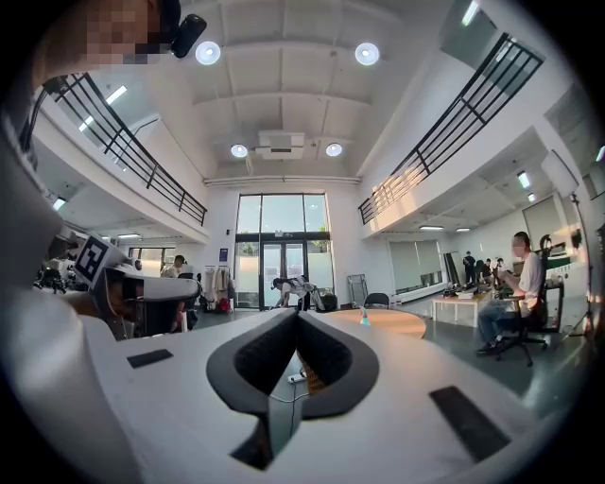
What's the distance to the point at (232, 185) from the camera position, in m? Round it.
4.84 m
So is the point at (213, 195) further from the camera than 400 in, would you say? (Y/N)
N
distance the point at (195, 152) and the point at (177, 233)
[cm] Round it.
269 cm
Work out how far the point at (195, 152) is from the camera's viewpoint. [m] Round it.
3.61 m
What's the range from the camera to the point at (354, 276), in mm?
4453 mm
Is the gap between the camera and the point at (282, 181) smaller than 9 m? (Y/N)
Y
